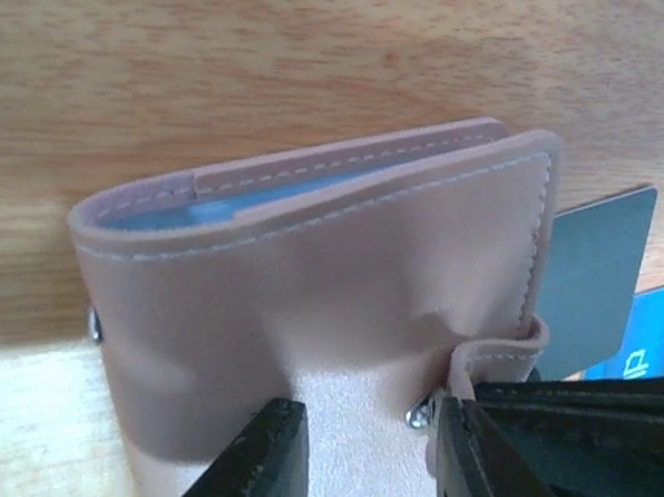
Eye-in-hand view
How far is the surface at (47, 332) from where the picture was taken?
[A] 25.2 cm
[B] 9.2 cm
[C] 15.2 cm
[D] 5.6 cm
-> B
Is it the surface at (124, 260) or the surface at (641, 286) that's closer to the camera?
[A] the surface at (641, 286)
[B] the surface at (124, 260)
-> B
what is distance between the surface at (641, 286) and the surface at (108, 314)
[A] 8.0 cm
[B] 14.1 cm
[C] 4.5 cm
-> B
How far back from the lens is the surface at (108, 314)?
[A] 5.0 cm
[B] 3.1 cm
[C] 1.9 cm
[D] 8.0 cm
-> D
